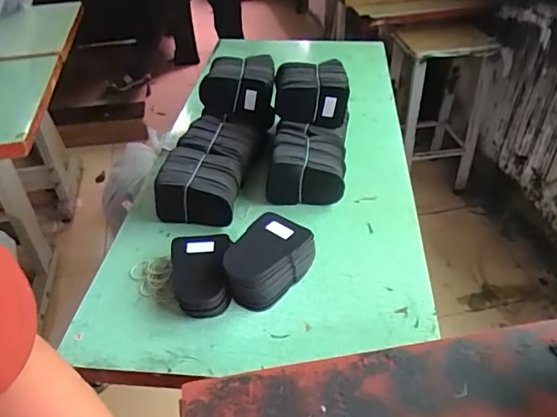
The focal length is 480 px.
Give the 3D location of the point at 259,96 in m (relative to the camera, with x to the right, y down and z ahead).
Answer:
(-0.038, -0.222, 0.940)

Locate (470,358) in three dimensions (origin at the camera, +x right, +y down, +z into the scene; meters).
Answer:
(0.220, 0.172, 0.547)

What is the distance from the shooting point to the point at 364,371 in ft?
1.757

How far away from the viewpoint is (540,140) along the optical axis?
5.608 ft

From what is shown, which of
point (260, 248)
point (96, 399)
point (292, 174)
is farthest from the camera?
point (292, 174)

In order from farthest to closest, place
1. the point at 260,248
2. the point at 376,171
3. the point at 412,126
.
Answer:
1. the point at 412,126
2. the point at 376,171
3. the point at 260,248

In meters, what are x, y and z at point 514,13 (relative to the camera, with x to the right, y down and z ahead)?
(0.815, -0.675, 1.649)

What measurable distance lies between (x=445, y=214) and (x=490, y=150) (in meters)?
0.363

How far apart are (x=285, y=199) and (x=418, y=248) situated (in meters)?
0.249

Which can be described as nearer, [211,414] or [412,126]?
[211,414]

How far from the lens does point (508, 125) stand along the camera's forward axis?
1.875 m

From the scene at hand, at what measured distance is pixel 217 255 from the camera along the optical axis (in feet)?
2.387

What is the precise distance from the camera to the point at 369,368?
0.538 metres

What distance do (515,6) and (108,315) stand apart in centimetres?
164.8

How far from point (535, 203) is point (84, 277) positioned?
1.646m

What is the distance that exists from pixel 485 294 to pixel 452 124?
81.2 centimetres

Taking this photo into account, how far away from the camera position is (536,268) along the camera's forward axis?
1.696m

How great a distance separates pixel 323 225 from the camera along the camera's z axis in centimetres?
84.0

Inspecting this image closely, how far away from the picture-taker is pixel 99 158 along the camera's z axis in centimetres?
224.7

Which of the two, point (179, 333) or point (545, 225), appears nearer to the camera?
point (179, 333)

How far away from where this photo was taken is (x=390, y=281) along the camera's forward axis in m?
0.742

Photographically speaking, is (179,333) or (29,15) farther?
(29,15)

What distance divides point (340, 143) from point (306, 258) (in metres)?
0.290
